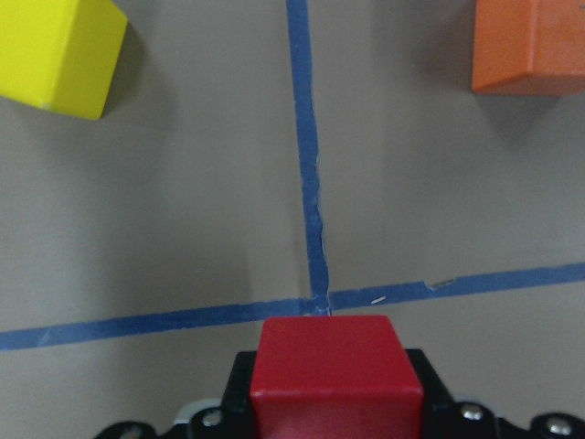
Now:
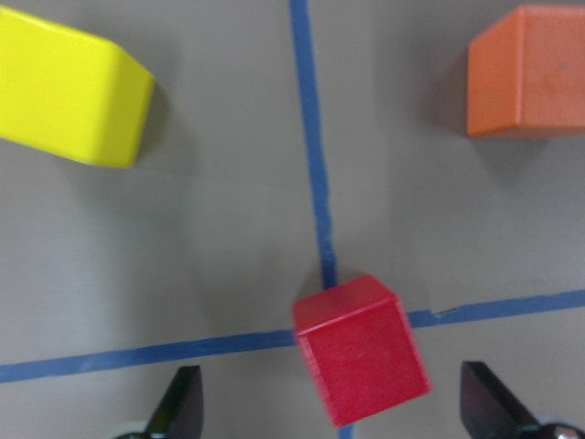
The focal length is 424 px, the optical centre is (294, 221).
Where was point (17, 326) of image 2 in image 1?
out of view
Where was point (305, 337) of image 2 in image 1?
moved
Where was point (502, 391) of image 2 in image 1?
on the gripper
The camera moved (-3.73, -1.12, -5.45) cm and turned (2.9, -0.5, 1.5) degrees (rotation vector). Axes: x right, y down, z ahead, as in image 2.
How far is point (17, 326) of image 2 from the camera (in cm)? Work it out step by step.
Same point in image 1: out of view, so can't triangulate
Estimated depth ≈ 25.9 cm
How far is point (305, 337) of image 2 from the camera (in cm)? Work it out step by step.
Same point in image 1: it moved, so can't triangulate
Estimated depth ≈ 20.0 cm
